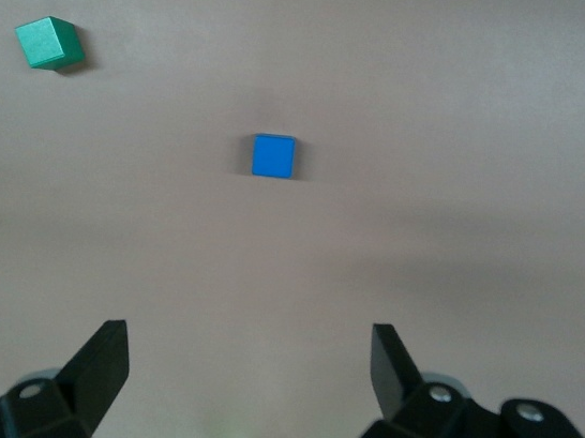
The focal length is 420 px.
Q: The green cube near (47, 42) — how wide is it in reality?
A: 6.9 cm
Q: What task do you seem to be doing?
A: Probably picking up or stacking blocks
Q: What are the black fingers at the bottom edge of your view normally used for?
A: They are used for gripping and holding objects.
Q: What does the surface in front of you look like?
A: A plain, smooth greyish-beige surface
